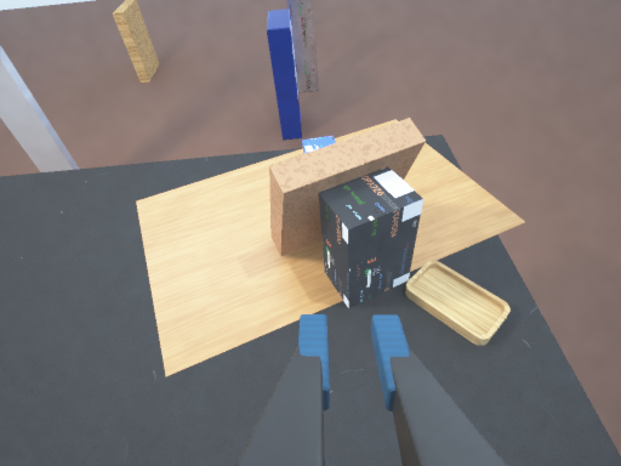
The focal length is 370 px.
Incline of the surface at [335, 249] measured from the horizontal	90°
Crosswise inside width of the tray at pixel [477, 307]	5 cm
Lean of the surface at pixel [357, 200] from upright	90°
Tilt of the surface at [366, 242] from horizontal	90°
